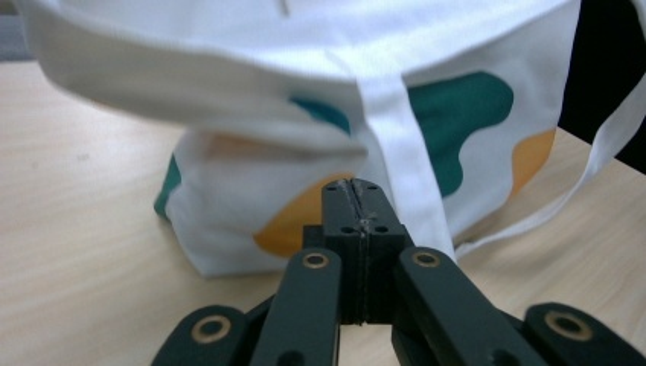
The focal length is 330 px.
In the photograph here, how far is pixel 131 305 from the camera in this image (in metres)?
0.200

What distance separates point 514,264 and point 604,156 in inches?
4.33

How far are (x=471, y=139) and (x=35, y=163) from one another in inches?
13.43

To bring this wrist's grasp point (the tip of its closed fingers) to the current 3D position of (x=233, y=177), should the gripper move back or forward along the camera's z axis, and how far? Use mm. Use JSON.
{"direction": "forward", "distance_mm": 67}

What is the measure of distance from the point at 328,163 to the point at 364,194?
0.072 meters

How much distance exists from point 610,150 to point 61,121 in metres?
0.475

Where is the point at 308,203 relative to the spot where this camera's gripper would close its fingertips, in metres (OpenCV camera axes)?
(-0.018, 0.004, 0.068)

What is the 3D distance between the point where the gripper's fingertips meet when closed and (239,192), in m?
0.087

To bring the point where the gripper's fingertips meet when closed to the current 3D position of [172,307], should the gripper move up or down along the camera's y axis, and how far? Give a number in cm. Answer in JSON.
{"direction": "down", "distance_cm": 6.9}

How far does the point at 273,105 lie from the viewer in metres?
0.142

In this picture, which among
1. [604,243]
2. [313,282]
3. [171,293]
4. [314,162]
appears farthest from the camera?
[604,243]

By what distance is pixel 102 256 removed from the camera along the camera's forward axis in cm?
21.9

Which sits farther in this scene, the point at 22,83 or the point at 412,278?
the point at 22,83

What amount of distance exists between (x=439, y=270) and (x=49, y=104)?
1.337 ft

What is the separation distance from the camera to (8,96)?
324 millimetres

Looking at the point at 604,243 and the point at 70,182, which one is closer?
the point at 70,182

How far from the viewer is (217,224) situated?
0.641ft

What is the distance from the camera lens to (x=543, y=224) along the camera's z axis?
33.4 cm

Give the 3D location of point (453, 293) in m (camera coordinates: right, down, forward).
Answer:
(0.024, 0.020, 0.060)

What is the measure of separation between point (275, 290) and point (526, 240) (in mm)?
243

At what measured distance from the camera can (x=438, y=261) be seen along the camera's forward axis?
71 mm

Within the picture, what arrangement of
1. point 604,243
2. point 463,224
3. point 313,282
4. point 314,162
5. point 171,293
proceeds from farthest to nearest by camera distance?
1. point 604,243
2. point 463,224
3. point 171,293
4. point 314,162
5. point 313,282

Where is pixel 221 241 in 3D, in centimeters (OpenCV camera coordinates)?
(-6.3, 3.6, 20.5)

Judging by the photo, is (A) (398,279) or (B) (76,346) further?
(B) (76,346)

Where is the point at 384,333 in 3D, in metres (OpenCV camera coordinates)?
(0.041, 0.099, 0.218)

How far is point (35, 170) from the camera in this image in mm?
263

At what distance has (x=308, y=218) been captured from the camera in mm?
186
